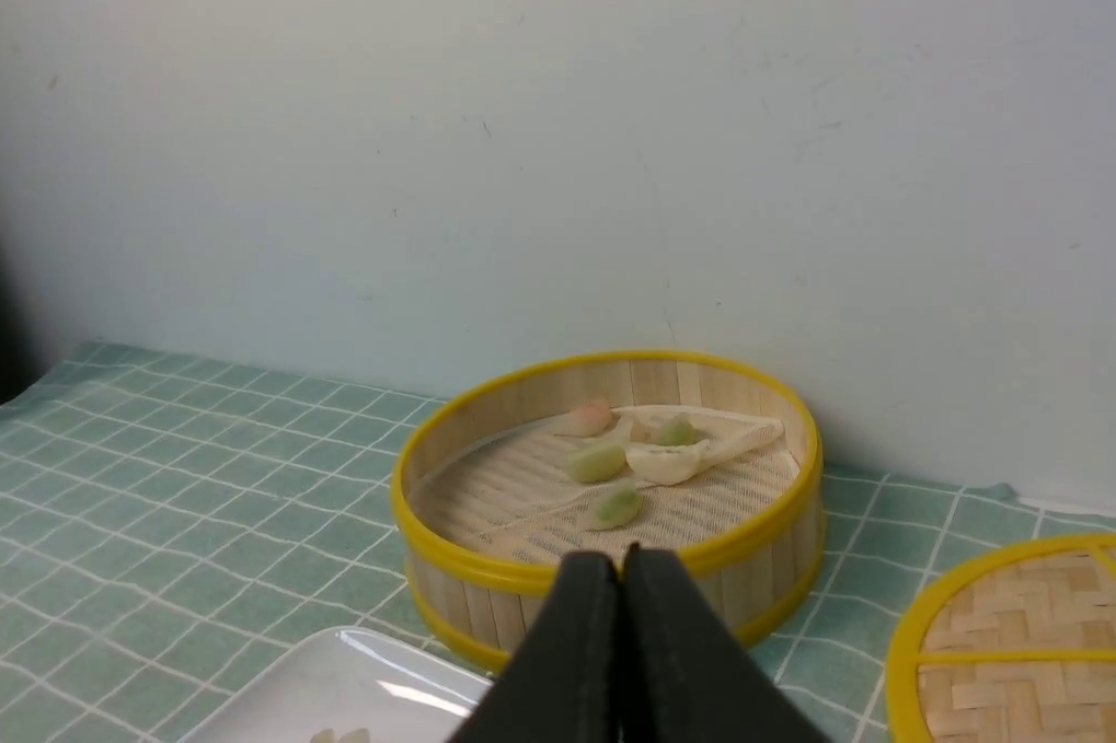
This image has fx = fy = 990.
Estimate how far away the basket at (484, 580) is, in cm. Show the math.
Actual span ≈ 23.7 cm
Edges: (401, 528), (818, 483)
Span in pixels = √((818 - 401)² + (528 - 483)²) = 419 px
Distance from the camera = focal length · actual span / span in pixels = 990 · 23.7 / 419 = 56.0 cm
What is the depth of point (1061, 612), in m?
0.491
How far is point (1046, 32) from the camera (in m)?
0.516
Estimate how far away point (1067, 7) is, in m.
0.506
